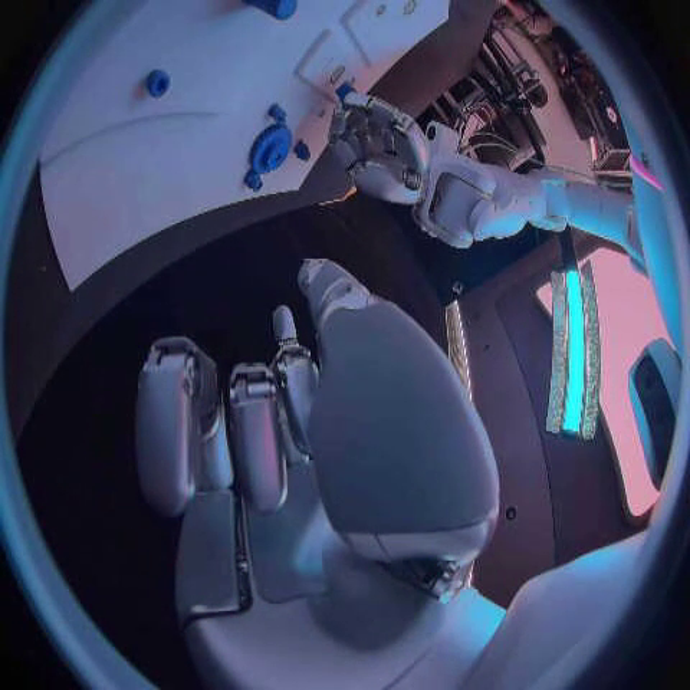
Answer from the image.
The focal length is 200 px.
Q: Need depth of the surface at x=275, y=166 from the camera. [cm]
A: 21.0
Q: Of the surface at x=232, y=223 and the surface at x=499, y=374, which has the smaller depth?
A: surface at x=232, y=223
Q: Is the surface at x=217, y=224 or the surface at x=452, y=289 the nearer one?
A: surface at x=217, y=224
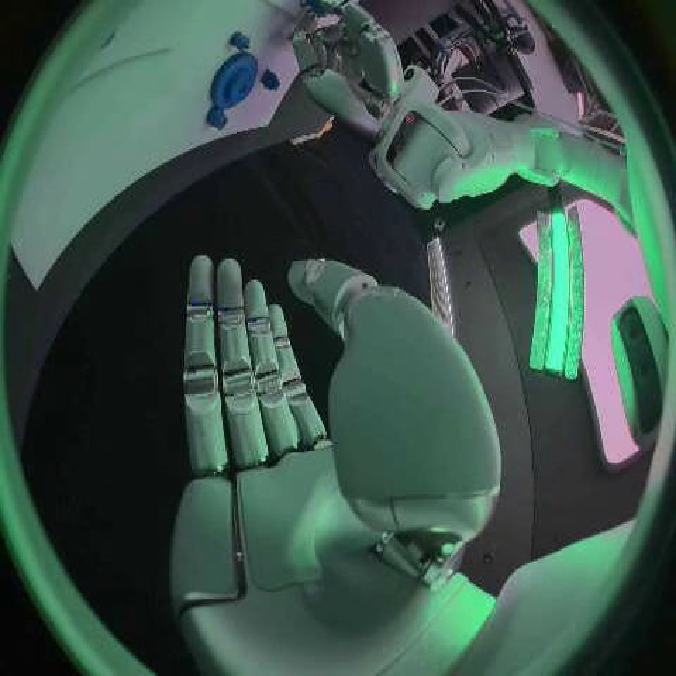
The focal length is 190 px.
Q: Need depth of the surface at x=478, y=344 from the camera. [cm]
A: 138.8
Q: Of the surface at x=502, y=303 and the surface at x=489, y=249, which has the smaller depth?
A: surface at x=502, y=303
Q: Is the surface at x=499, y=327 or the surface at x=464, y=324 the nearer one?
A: surface at x=499, y=327
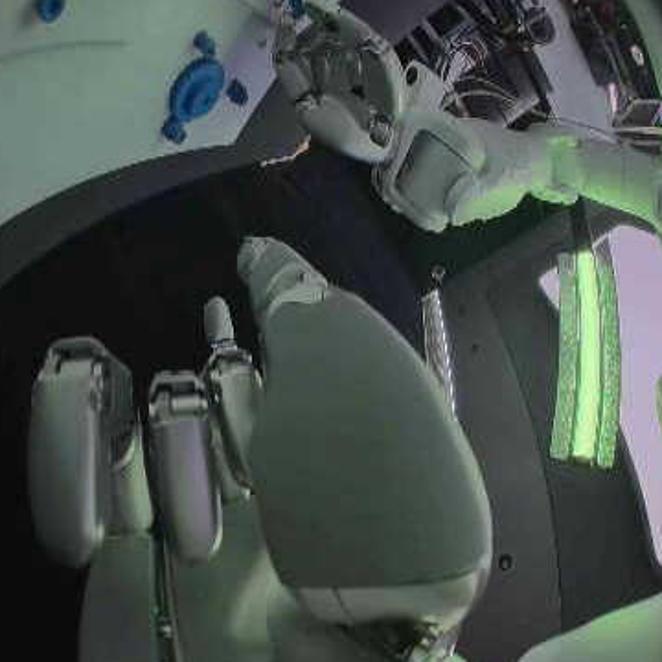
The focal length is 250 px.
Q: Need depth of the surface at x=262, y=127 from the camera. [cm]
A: 40.2
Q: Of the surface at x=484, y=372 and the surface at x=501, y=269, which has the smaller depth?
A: surface at x=484, y=372
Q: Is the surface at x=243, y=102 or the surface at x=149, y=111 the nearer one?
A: surface at x=149, y=111
